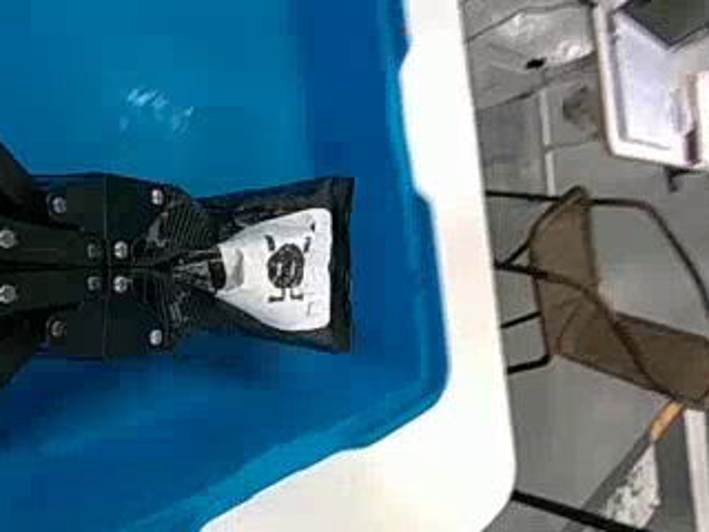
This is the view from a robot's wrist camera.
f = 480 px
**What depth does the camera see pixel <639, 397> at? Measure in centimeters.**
approximately 304.0 centimeters

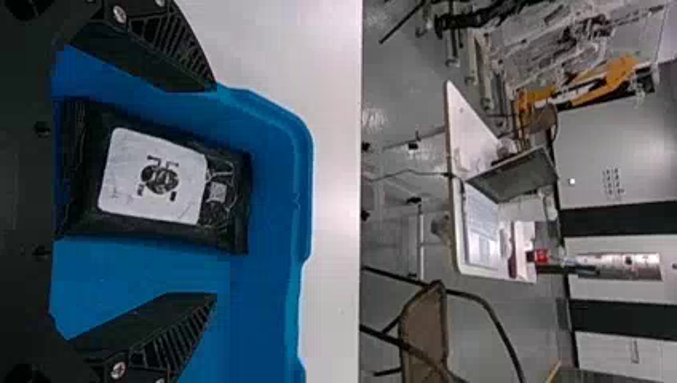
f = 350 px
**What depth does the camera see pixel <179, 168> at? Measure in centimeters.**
approximately 24.9 centimeters

